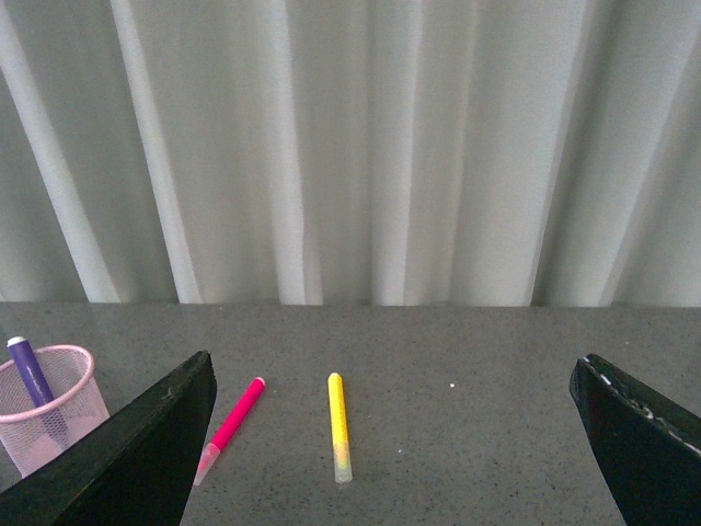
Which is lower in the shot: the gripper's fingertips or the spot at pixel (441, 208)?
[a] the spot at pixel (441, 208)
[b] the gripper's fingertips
b
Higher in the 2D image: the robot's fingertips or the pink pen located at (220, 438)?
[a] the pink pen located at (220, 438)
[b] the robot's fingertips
b
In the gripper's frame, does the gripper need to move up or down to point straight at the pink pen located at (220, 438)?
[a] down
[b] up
a
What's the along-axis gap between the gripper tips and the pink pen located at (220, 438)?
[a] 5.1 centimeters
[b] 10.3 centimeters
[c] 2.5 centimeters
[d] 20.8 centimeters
d
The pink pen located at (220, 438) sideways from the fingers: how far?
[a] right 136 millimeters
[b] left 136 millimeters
b
